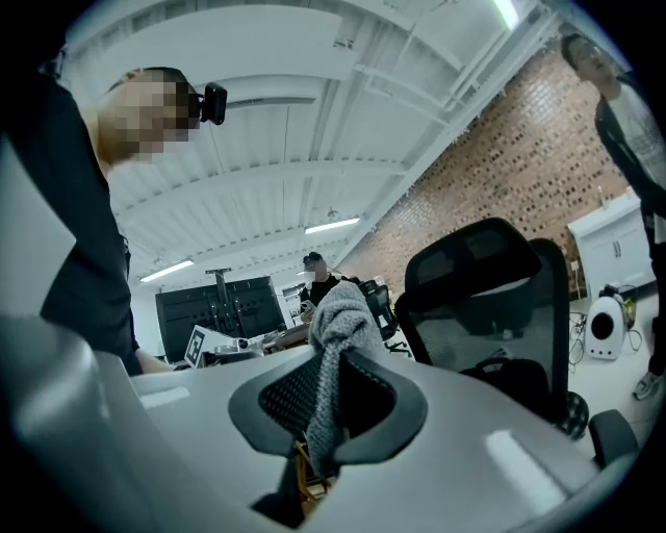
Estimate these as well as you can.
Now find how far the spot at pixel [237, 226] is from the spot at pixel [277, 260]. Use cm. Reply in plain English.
From the spot at pixel [277, 260] to the spot at pixel [237, 226] it is 193.4 cm.
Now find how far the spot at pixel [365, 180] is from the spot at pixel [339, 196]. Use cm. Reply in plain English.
From the spot at pixel [339, 196] to the spot at pixel [365, 180] it is 56.0 cm.
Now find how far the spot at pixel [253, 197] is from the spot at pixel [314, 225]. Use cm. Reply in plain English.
From the spot at pixel [314, 225] to the spot at pixel [253, 197] it is 115.0 cm.
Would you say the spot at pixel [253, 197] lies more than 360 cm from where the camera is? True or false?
false
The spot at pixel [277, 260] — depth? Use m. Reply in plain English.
The spot at pixel [277, 260] sits 4.331 m from the camera.
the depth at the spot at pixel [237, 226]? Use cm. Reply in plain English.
The spot at pixel [237, 226] has a depth from the camera of 247.3 cm.
